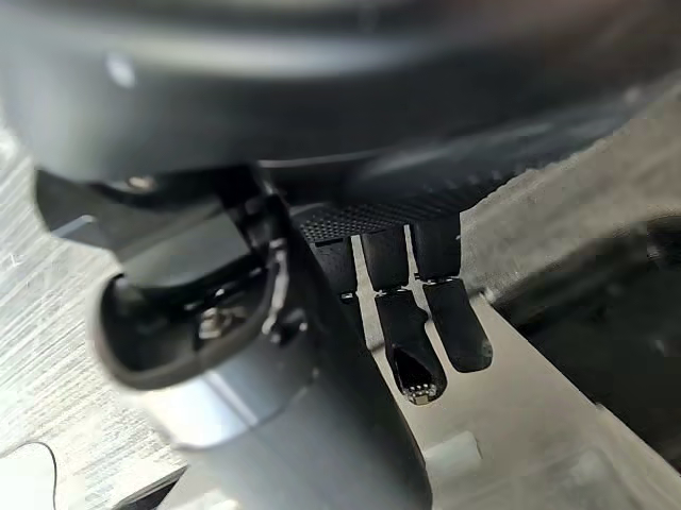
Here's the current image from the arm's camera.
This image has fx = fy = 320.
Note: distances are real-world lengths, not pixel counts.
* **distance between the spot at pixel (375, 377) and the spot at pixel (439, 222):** 71 mm.
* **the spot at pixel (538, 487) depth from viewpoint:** 93 mm.
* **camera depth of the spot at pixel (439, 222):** 122 mm.
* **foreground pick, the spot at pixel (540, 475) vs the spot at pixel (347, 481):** The spot at pixel (347, 481).
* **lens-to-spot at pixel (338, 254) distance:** 119 mm.
